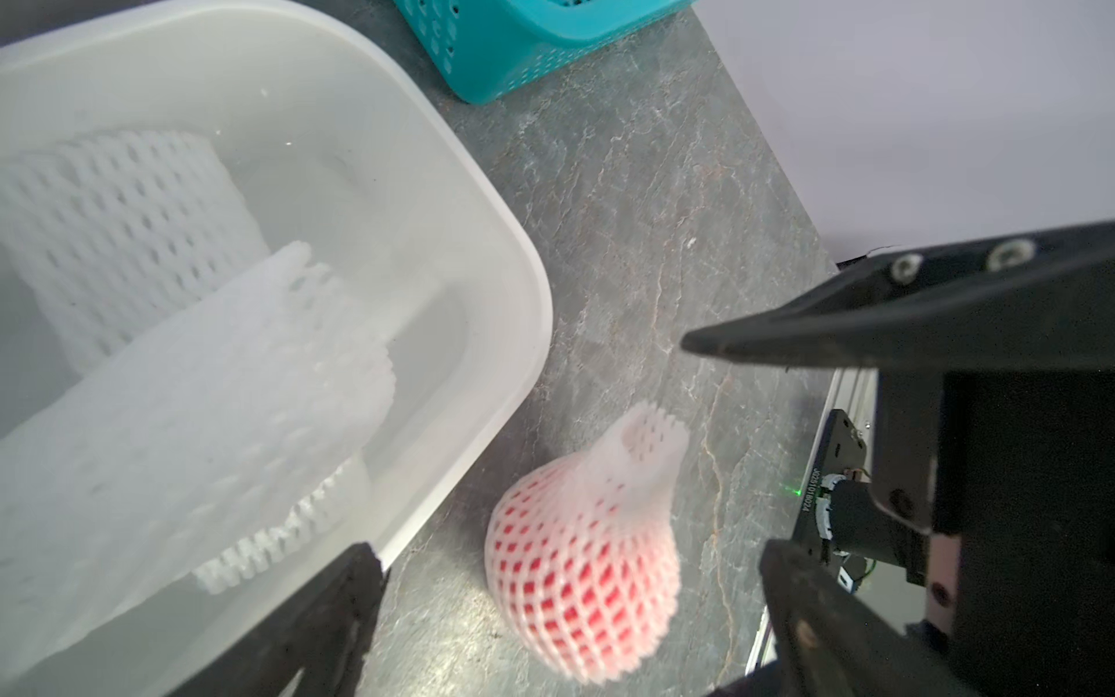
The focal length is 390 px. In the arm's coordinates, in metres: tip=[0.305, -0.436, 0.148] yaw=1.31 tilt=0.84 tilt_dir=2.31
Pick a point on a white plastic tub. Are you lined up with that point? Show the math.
White plastic tub: pixel (346, 161)
Spot straight below the gripper: (434, 495)
Error right in the picture ≈ -0.055 m
Error up in the picture ≈ 0.152 m
Picture right, in the arm's axes = (cos(yaw), sin(yaw)) = (cos(1.31), sin(1.31)) = (0.258, 0.966)
Picture up, in the arm's axes = (-sin(yaw), cos(yaw)) = (-0.966, 0.258)
Move = error right × picture right + error up × picture up = -0.055 × (0.258, 0.966) + 0.152 × (-0.966, 0.258) = (-0.161, -0.014) m
New position = tip + move = (0.305, -0.436) + (-0.161, -0.014) = (0.144, -0.450) m
Length of the move = √((-0.161)² + (-0.014)²) = 0.162 m
Lined up (within 0.02 m)? 0.162 ≥ 0.02, so no
